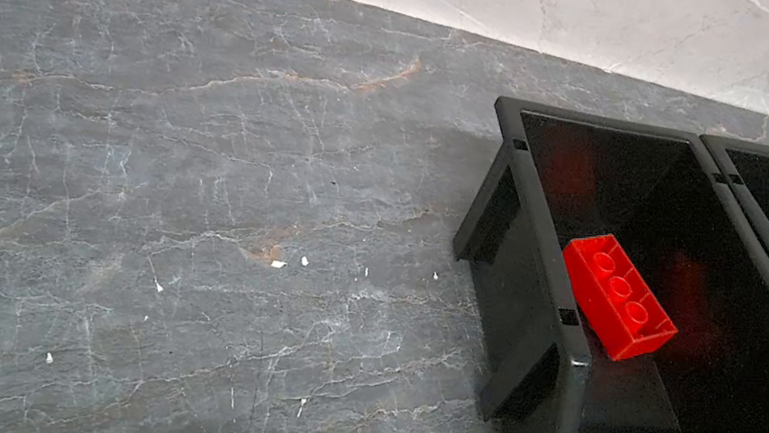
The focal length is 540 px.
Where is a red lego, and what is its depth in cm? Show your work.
Pixel: (620, 307)
Endpoints: (573, 240), (649, 351)
Size in pixels = sqrt((649 - 573)**2 + (351 - 240)**2) = 135 px
Real size ~ 6.7 cm
Distance from the camera = focal length * real size / size in pixels = 540 * 6.7 / 135 = 26.8 cm
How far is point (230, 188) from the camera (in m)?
0.31
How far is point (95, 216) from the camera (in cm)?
27.7
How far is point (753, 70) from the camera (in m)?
0.52
